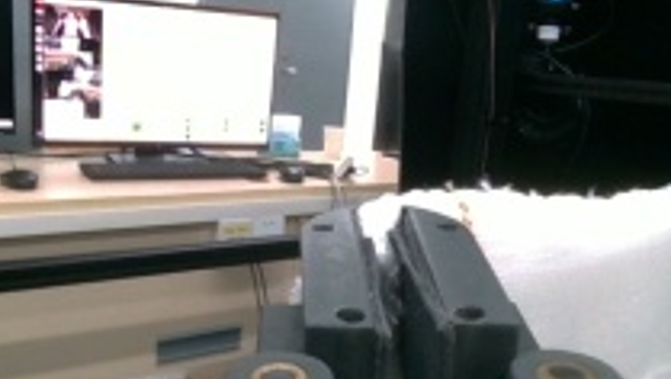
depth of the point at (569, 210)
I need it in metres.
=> 0.15m
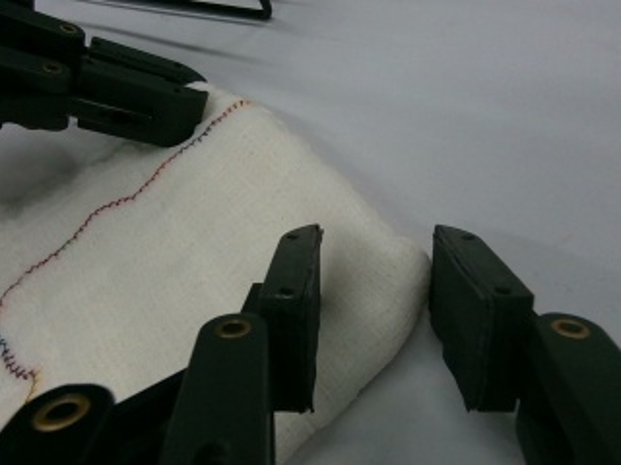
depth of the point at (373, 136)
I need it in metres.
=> 0.15m
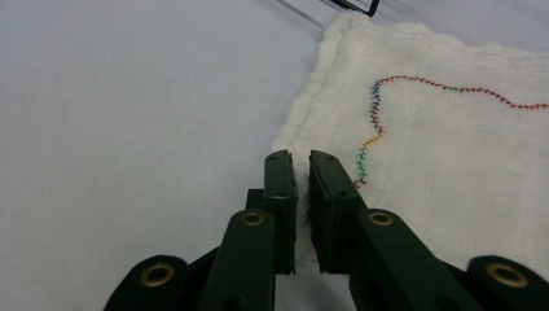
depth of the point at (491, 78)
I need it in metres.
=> 0.14m
